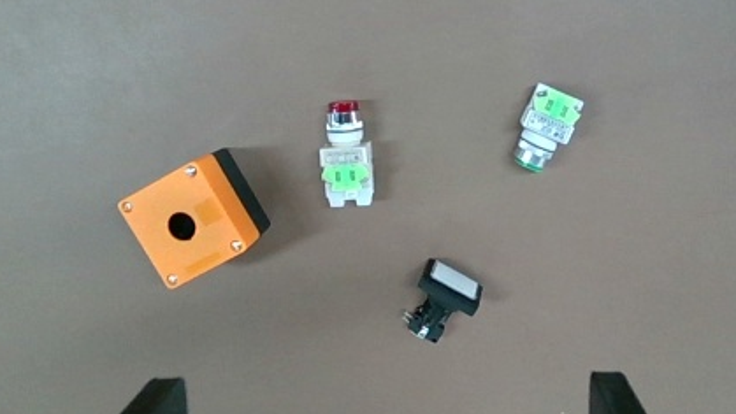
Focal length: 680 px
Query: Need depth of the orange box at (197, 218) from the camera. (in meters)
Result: The camera sees the orange box at (197, 218) at a depth of 0.501 m.
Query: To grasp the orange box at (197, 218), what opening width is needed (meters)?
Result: The real-world width of the orange box at (197, 218) is close to 0.091 m.
